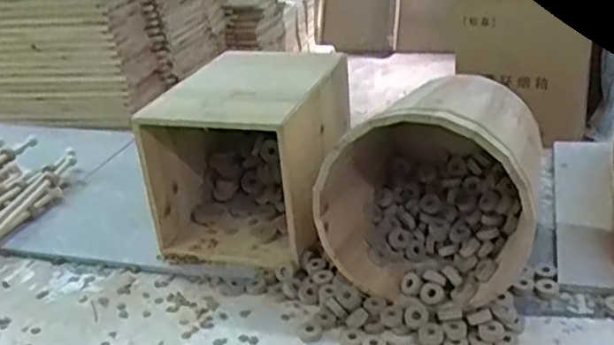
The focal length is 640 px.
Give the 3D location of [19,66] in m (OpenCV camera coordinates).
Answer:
(-0.572, -0.210, 1.279)

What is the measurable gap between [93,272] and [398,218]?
40.4 centimetres

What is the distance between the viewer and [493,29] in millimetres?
2102

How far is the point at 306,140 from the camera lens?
30.81 inches

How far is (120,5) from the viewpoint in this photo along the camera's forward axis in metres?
1.290

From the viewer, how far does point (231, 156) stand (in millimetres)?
901

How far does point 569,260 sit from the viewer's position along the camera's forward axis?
75.7 centimetres

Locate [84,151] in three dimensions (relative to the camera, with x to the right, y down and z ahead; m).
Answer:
(-0.379, -0.035, 1.099)

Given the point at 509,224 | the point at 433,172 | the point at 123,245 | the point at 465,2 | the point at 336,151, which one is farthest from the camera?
the point at 465,2

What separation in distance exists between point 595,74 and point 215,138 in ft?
5.860

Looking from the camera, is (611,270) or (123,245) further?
(123,245)

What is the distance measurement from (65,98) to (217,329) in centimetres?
80.7

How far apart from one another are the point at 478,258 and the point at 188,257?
36.6 cm

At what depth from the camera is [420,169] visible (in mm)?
832

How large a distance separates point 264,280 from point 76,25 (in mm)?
741

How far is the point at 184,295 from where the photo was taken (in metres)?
0.785

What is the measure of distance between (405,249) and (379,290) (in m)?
0.075

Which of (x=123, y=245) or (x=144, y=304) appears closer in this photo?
(x=144, y=304)

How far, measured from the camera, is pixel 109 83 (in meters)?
1.266

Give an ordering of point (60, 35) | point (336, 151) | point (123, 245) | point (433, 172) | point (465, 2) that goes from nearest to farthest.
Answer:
point (336, 151) < point (433, 172) < point (123, 245) < point (60, 35) < point (465, 2)

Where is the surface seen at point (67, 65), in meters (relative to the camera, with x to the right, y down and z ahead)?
(-0.473, -0.212, 1.273)

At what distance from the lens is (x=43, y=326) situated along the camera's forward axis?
761 mm

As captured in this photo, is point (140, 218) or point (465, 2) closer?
point (140, 218)
